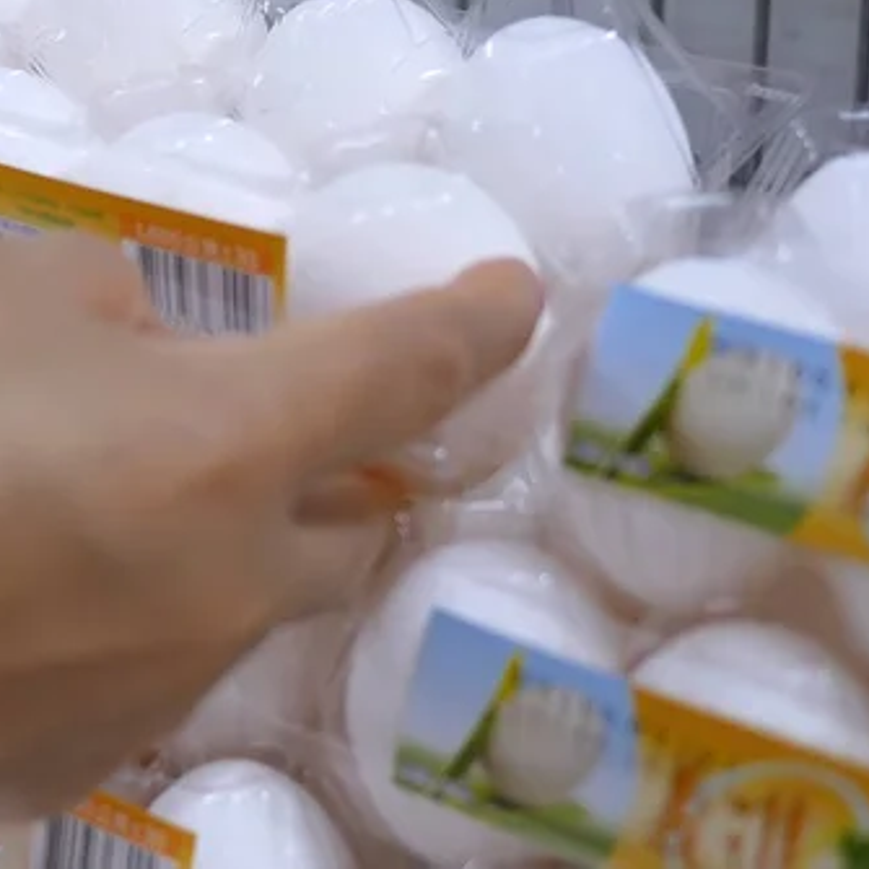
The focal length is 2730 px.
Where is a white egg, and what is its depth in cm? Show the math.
Position in the image: (673, 530)
Edge pixels: (647, 608), (756, 265)
Span in pixels = sqrt((756 - 647)^2 + (608 - 265)^2) = 360 px
Actual span ≈ 6.0 cm
Distance = focal length * actual span / span in pixels = 2730 * 6.0 / 360 = 45.5 cm
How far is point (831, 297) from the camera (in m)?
0.455
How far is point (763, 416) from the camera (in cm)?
43.1
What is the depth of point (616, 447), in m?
0.445
